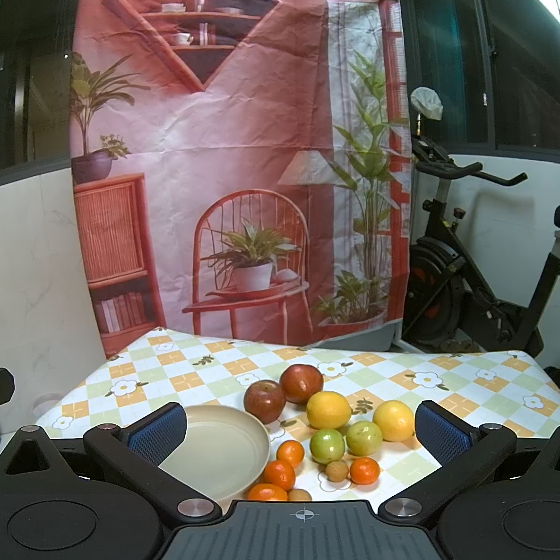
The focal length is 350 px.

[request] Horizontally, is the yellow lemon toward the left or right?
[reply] right
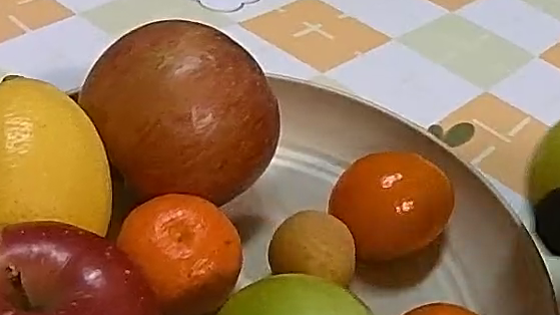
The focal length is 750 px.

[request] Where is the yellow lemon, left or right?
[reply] left
